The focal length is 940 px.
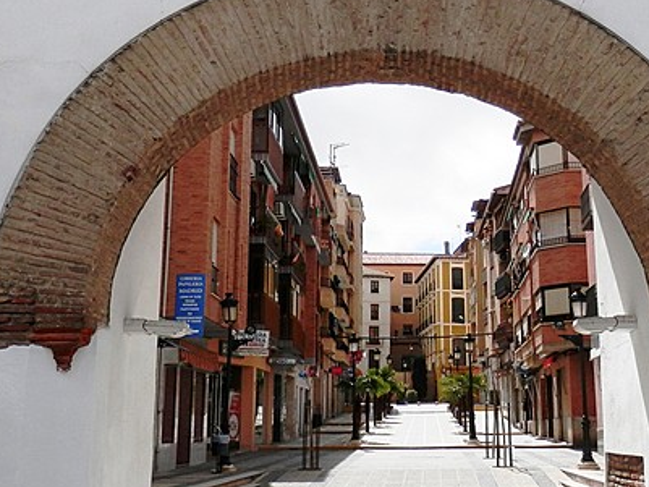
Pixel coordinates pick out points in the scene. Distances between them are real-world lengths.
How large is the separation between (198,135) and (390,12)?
1.14 metres

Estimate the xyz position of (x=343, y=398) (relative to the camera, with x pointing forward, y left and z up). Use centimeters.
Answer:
(5598, -118, -908)

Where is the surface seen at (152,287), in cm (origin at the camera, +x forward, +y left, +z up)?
(576, 102, -26)

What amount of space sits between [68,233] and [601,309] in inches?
134

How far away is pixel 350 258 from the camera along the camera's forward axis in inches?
2026

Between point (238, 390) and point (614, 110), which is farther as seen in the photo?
point (238, 390)

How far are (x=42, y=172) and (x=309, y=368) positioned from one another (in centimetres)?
2593

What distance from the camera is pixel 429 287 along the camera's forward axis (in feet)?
235

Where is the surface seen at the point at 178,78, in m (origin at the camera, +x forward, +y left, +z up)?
(4.41, 0.67, 0.77)

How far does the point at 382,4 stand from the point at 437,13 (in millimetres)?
267

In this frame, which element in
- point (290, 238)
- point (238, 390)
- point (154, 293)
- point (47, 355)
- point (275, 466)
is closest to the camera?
point (47, 355)

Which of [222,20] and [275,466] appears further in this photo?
[275,466]

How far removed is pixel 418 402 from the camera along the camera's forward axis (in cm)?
7386

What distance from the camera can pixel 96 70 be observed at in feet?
14.3

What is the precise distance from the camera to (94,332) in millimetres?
4403

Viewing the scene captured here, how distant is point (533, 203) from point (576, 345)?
14.3 ft

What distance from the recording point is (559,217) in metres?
23.3

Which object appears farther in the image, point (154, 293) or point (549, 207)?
point (549, 207)

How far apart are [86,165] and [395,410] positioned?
60.4m

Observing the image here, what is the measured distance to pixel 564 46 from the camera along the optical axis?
431cm

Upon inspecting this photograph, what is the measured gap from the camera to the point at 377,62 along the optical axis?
4578 millimetres

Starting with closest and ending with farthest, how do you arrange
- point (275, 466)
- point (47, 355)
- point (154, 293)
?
point (47, 355), point (154, 293), point (275, 466)

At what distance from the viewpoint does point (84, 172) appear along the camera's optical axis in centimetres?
433
